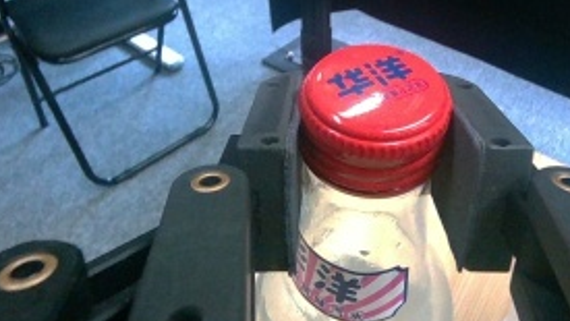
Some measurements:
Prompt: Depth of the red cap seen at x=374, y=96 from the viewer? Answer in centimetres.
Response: 8.9 cm.

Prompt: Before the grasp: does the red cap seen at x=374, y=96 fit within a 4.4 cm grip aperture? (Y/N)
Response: Y.

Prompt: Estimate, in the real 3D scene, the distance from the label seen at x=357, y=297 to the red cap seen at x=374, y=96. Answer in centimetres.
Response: 4.4 cm.

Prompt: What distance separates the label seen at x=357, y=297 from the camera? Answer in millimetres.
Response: 96 mm.

